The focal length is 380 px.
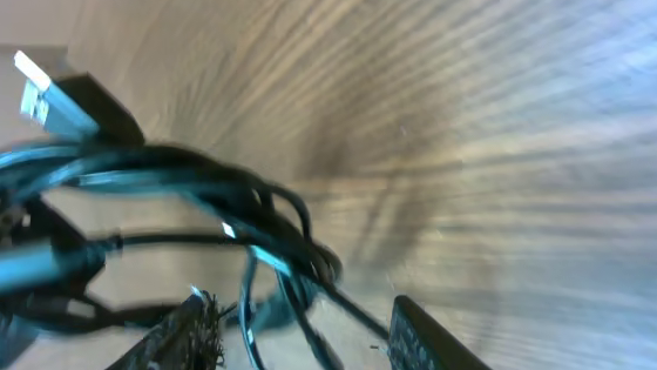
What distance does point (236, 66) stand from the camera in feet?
0.993

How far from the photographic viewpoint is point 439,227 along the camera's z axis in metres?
0.198

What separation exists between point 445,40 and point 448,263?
4.30 inches

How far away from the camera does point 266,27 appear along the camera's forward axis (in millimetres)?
264

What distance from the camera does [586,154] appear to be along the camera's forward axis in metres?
0.146

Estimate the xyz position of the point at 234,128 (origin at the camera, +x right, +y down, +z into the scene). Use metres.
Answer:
(-0.082, -0.049, 0.323)

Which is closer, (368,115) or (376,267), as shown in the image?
(368,115)

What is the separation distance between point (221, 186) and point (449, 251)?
4.79 inches

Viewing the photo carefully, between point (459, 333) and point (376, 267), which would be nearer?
point (459, 333)

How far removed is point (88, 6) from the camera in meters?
0.577

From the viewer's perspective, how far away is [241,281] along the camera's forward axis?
0.372 meters

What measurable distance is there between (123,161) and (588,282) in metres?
0.183

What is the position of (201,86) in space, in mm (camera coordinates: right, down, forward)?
(-121, -93, 351)

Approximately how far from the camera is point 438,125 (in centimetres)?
18.6

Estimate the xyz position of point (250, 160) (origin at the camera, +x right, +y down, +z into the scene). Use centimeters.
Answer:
(-6.5, -2.1, 31.4)

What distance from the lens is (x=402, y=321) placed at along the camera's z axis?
8.5 centimetres

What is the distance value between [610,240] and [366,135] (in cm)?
12.1

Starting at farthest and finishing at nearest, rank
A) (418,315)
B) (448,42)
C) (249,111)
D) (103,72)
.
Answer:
(103,72), (249,111), (448,42), (418,315)

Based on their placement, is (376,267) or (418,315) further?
(376,267)

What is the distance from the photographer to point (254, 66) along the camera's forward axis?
285 millimetres

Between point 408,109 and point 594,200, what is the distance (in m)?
0.088

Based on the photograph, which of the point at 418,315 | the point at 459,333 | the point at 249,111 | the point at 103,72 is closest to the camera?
the point at 418,315
